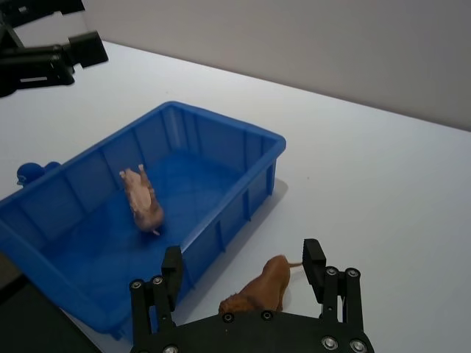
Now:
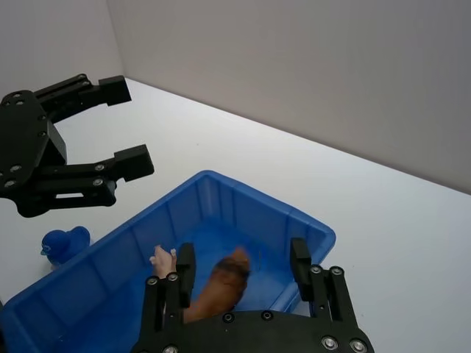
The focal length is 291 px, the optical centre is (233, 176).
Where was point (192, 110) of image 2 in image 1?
[161, 64]
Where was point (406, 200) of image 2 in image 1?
[359, 125]
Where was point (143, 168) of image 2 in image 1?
[96, 54]
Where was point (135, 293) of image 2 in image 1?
[110, 212]
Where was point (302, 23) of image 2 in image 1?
out of view
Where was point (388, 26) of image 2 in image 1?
out of view
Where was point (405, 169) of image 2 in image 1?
[361, 101]
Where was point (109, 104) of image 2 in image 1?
[63, 13]
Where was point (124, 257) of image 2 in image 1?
[96, 178]
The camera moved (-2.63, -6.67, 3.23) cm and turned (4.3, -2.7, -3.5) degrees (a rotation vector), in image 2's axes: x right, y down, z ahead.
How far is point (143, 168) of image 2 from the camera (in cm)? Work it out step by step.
In image 1: (96, 54)
Lens distortion: small
Without the rotation = (96, 54) rotated by (-4.3, 2.7, 3.5) degrees = (123, 74)
Shift in y = 74 - 168 = -94 px
Pixels from centre = 74 - 176 = -102 px
Depth = (focal length × move down - pixels from centre × move ahead) / shift = (291 × (-6.67) - (-102) × 3.23) / (-94) = (-1940.97 - (-329.46)) / (-94) = -1611.51 / (-94) = 17.1 cm
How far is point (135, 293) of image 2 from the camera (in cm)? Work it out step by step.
In image 1: (110, 212)
Lens distortion: small
Without the rotation = (110, 212) rotated by (-4.3, 2.7, 3.5) degrees = (122, 226)
Shift in y = 226 - 293 = -67 px
Pixels from centre = 226 - 176 = 50 px
Depth = (focal length × move down - pixels from centre × move ahead) / shift = (291 × (-6.67) - 50 × 3.23) / (-67) = (-1940.97 - 161.5) / (-67) = -2102.47 / (-67) = 31.4 cm
